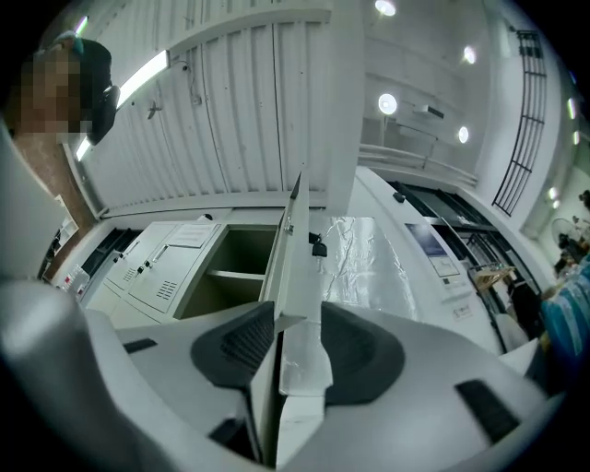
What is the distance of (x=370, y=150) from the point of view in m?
3.050

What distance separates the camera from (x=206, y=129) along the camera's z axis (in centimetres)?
116.2

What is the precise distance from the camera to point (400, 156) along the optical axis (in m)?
2.976

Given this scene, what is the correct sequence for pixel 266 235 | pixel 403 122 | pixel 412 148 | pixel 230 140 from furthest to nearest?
pixel 412 148
pixel 403 122
pixel 230 140
pixel 266 235

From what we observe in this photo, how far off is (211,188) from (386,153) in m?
4.144

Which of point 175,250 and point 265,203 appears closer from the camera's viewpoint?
point 175,250

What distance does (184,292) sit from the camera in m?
0.345

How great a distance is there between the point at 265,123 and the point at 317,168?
0.718 metres

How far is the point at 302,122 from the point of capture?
114.6 cm

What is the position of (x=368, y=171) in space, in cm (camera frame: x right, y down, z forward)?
(164.7, -136.8, 270.9)

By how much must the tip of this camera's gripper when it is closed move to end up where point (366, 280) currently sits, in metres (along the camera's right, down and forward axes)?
(0.248, 0.103, 0.310)

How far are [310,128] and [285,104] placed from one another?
0.337m

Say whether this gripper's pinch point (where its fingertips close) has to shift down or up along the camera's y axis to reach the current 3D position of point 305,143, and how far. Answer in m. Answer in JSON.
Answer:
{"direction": "up", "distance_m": 0.985}

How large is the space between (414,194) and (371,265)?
326.2 cm

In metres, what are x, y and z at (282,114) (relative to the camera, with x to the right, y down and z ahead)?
(-0.109, -1.155, 1.102)

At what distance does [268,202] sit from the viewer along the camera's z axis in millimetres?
1565

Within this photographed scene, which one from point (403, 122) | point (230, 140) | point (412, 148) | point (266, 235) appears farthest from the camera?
point (412, 148)

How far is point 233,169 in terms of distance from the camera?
148.7cm

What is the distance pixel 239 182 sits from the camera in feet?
5.244

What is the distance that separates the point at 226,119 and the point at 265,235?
141.9 centimetres

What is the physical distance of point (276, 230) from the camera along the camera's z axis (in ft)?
1.934

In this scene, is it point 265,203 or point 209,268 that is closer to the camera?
point 209,268

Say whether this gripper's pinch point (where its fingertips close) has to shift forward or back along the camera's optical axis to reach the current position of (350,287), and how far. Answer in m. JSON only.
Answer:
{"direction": "forward", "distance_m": 0.297}

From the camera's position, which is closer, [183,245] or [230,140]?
[183,245]

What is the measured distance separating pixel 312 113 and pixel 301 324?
1.591 meters

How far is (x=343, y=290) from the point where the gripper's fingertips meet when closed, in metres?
0.353

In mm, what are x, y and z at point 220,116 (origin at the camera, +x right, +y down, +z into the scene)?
(-758, -1219, 1087)
